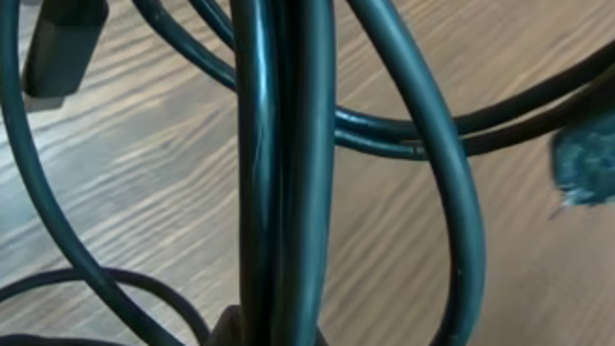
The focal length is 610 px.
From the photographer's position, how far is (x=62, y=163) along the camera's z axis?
26.4 centimetres

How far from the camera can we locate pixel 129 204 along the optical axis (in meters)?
0.28

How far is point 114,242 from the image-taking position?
0.881 feet

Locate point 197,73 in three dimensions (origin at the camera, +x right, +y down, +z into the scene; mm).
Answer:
(-57, -51, 306)

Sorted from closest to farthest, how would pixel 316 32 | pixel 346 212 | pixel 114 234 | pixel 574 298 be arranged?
pixel 316 32 → pixel 114 234 → pixel 346 212 → pixel 574 298

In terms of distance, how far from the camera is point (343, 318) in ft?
1.04

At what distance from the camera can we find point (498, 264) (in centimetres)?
38.0

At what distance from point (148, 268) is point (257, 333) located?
0.21m

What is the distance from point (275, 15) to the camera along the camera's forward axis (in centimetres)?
6.8

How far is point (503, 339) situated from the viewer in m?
0.37

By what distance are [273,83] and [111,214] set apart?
8.72 inches

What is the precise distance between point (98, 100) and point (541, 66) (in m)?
0.32

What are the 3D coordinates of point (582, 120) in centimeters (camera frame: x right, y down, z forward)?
(6.2, -1.2, 13.8)

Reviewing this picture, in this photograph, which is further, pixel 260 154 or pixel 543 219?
pixel 543 219

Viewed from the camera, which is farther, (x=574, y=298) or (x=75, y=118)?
(x=574, y=298)

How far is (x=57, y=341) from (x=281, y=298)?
0.21 m

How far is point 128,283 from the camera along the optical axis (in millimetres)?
267

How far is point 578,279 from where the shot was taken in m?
0.41

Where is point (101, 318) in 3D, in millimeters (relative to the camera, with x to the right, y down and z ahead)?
(-88, 62, 259)

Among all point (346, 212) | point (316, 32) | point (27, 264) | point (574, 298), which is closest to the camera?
point (316, 32)

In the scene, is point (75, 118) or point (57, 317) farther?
point (75, 118)

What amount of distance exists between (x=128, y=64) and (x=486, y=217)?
9.19 inches

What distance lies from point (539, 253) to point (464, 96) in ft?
0.36
